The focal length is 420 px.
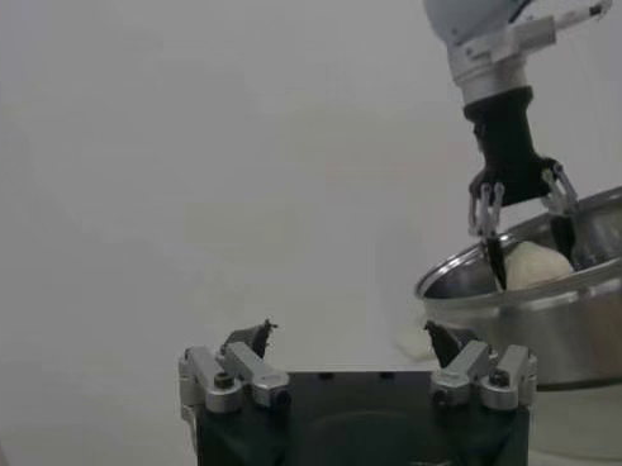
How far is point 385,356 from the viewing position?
68.0cm

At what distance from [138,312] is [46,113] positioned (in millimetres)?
337

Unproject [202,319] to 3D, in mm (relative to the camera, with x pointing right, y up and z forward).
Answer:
(-172, -137, 665)

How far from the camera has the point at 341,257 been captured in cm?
68.2

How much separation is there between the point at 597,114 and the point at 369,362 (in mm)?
611

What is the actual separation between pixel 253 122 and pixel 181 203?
17.4cm

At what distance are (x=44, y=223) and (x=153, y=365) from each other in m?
0.275

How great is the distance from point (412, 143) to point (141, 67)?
0.455 m

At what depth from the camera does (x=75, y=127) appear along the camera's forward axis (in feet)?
2.157

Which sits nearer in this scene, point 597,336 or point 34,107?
point 597,336

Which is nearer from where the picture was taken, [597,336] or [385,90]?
[597,336]

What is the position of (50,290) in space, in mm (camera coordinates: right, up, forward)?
(-399, -88, 649)

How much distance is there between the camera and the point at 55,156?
65.5cm

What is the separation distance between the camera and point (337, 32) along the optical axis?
0.698m

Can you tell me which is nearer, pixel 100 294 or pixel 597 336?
pixel 597 336

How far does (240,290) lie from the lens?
671mm

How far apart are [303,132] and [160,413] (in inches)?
19.68

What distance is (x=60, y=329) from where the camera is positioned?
0.648 m

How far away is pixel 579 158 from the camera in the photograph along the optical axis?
2.386 feet

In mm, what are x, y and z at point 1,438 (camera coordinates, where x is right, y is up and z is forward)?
(-461, -307, 634)

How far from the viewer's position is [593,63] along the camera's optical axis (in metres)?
0.748
